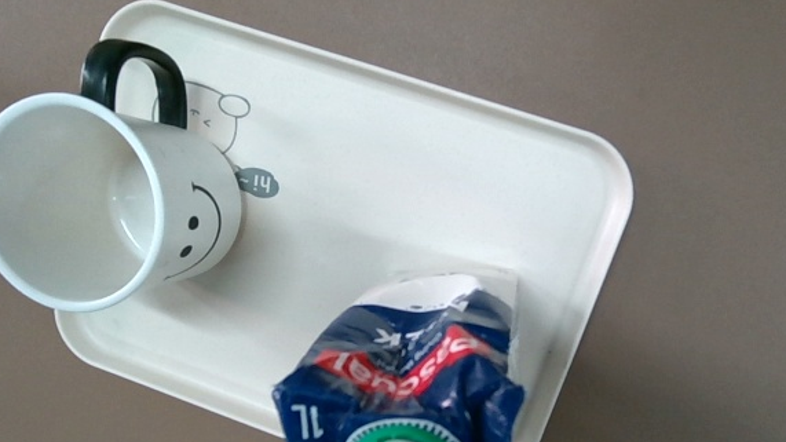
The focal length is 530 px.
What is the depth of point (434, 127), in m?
0.290
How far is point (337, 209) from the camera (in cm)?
30.5
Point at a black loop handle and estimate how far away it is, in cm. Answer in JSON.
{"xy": [108, 57], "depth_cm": 24.2}
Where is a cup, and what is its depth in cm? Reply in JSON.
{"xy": [105, 205], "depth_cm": 30.0}
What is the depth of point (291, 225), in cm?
31.1
